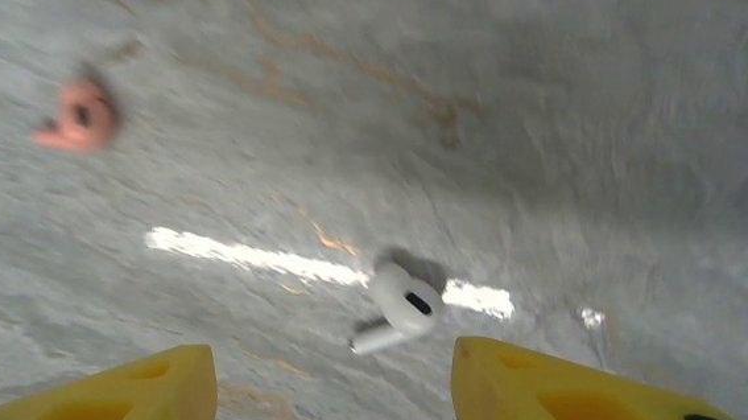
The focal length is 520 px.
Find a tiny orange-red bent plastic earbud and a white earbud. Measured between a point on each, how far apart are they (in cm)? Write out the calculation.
Tiny orange-red bent plastic earbud: pixel (83, 128), depth ≈ 15.2 cm
White earbud: pixel (412, 307), depth ≈ 13.7 cm
Difference across the image ≈ 10.7 cm
Depth difference = 15.2 - 13.7 = 1.5 cm
Total distance = √(difference across the image² + depth difference²) = √(10.7² + 1.5²) = 10.8 cm
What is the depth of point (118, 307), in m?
0.181
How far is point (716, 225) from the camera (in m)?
0.126
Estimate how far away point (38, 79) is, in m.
0.169
